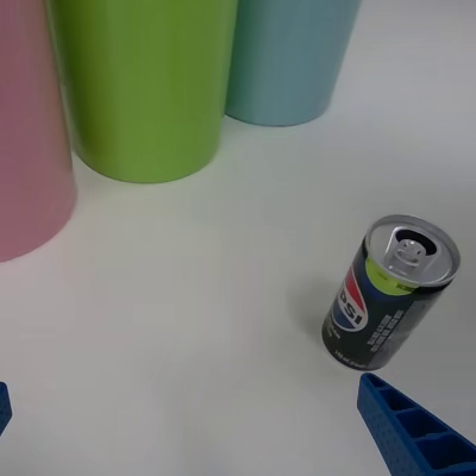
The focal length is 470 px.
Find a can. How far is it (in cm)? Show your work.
Position in the image: (398, 271)
Edges: (349, 271), (424, 316)
Size in the image = sqrt((424 - 349)^2 + (316 - 271)^2) = 87 px
Actual size ≈ 4.8 cm
Distance = focal length * actual size / size in the image = 470 * 4.8 / 87 = 25.9 cm
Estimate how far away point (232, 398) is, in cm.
30.7
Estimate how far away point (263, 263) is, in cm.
38.3
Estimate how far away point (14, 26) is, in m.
0.264
